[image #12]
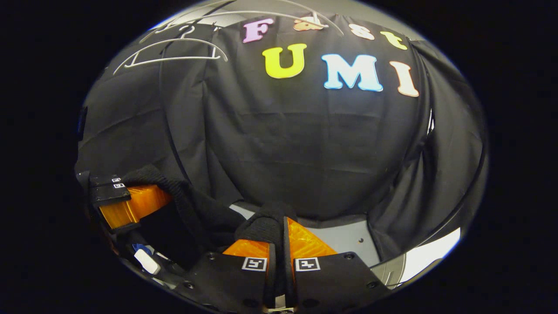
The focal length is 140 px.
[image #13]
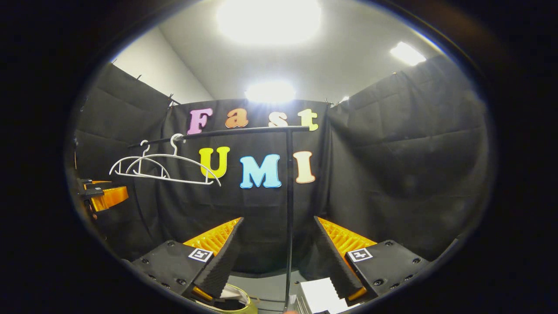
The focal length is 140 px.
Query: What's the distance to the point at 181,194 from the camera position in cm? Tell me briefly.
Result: It's roughly 101.2 centimeters from the lens.
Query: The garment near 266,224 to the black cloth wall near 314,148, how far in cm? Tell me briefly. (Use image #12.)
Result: ~76.4 centimeters
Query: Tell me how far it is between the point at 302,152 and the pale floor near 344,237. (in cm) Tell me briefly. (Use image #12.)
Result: It's about 85.4 centimeters.
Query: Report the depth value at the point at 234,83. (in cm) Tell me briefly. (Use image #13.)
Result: Estimated at 234.5 centimeters.
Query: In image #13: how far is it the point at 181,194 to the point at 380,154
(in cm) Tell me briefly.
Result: roughly 159.0 centimeters
